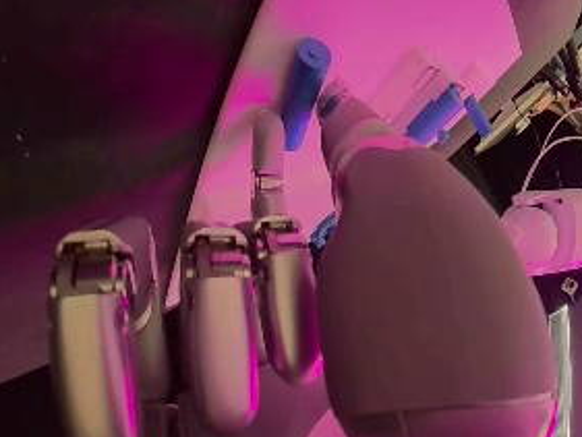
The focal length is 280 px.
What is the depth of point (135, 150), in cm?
10.5
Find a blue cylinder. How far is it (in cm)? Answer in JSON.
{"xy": [311, 61], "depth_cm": 10.9}
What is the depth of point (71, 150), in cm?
8.3
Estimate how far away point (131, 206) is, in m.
0.13
